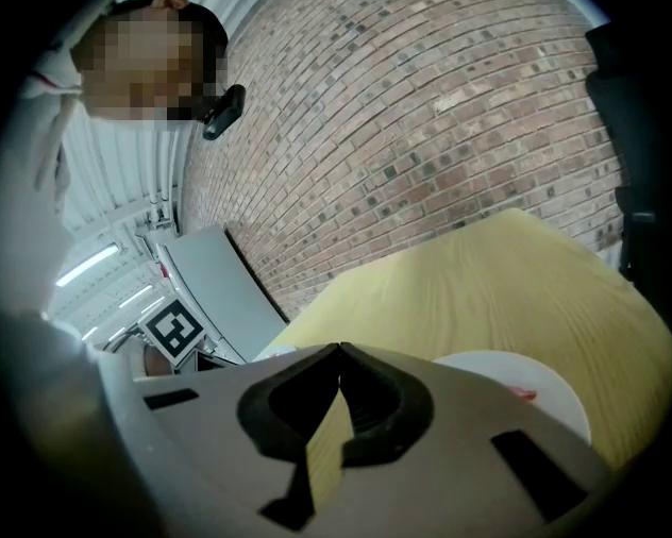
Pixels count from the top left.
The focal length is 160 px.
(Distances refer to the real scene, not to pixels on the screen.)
- Please determine how far apart point x=407, y=304 and point x=214, y=165 are.
- 163.3 centimetres
- Please determine how far apart point x=356, y=310 and point x=231, y=307 are.
- 124.9 centimetres
- Please determine how far apart point x=274, y=333 and point x=322, y=305 are.
- 119.2 centimetres
- Is the camera closer to point x=356, y=310 than to point x=231, y=307? (yes/no)
- yes
